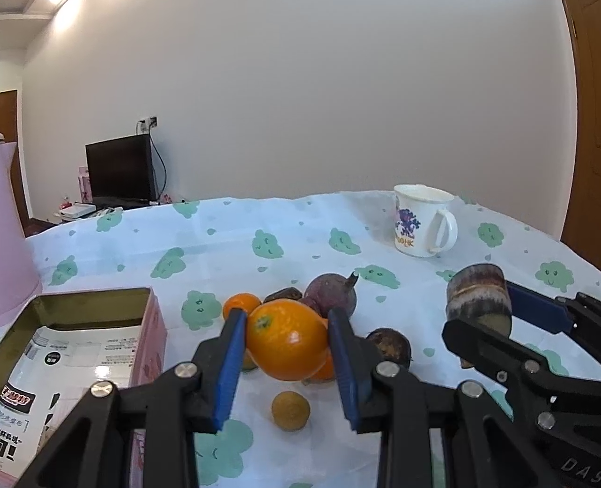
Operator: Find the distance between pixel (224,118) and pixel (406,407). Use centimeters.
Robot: 162.8
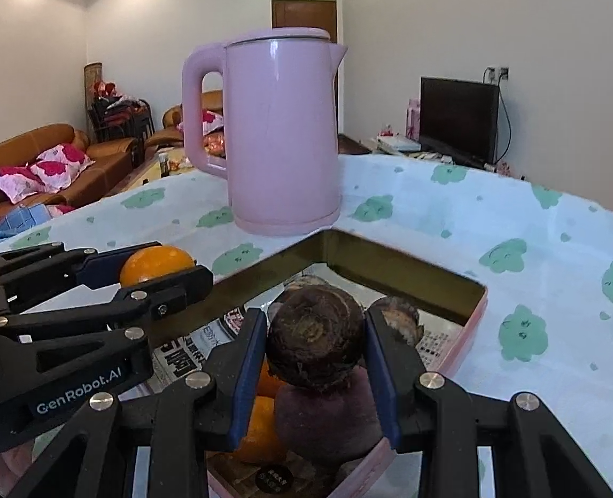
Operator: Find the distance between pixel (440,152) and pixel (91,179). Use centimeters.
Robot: 253.1
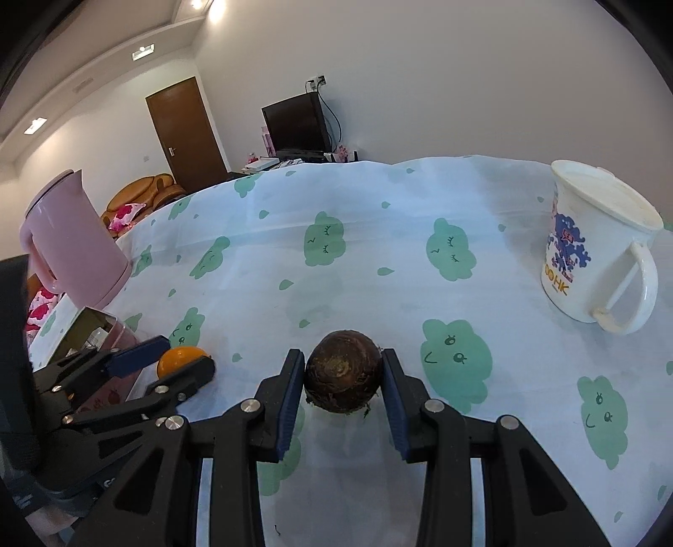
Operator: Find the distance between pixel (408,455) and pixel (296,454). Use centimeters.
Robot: 8.1
